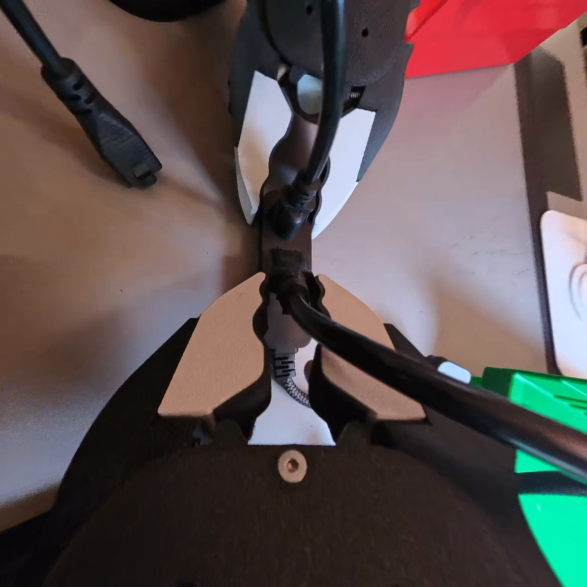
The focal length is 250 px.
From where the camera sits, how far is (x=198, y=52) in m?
0.208

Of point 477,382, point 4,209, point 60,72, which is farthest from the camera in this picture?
point 477,382

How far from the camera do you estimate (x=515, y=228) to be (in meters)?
0.317

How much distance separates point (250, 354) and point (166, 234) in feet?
0.474

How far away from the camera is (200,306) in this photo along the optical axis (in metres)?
0.184

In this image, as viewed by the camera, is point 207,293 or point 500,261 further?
point 500,261

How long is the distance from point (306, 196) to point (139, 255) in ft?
0.410

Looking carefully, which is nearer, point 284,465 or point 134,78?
point 284,465

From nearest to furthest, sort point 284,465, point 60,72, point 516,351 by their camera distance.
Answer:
point 284,465 < point 60,72 < point 516,351

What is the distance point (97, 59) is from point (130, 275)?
16.3 cm

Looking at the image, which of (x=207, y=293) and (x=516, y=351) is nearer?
(x=207, y=293)

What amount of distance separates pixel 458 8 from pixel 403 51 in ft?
0.494

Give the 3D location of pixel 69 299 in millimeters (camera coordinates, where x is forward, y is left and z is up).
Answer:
(159, 144, -4)

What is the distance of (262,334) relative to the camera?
0.348 feet

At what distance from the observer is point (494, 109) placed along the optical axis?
336mm

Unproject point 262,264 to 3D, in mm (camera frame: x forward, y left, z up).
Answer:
(179, 23, 21)

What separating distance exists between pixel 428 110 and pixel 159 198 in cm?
31.8

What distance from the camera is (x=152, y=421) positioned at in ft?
0.202

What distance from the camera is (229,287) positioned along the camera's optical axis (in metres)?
0.192

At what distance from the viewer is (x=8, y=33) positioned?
0.542 feet

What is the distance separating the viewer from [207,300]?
0.610ft

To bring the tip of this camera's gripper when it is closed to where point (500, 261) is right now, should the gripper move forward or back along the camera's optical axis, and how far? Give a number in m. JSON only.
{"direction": "forward", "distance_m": 0.155}

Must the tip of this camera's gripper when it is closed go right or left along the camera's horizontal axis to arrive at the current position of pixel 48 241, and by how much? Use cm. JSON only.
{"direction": "left", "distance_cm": 15.7}

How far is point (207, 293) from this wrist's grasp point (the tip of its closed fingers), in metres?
0.078

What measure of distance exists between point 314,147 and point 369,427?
0.110 metres

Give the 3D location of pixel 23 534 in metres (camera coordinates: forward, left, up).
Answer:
(0.132, 0.145, -0.129)

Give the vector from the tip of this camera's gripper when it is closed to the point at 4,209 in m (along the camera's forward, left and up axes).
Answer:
(0.009, 0.179, 0.044)
